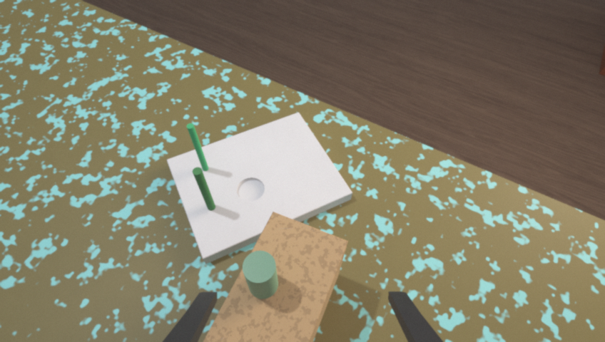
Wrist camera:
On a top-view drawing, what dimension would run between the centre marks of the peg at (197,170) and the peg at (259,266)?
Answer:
0.088 m
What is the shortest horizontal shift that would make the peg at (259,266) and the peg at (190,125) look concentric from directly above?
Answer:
0.124 m
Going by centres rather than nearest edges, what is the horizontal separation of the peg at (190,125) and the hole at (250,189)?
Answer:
0.043 m
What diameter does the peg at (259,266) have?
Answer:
0.016 m
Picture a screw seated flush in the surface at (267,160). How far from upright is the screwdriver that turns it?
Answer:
0°
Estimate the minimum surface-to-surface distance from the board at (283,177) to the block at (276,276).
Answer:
0.012 m
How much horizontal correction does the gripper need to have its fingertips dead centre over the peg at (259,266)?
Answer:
0.029 m
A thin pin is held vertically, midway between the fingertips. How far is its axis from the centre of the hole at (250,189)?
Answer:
0.118 m
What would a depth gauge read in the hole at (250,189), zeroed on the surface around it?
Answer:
0.003 m
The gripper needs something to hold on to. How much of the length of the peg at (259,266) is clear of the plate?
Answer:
0.028 m
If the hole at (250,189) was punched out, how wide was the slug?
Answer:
0.022 m
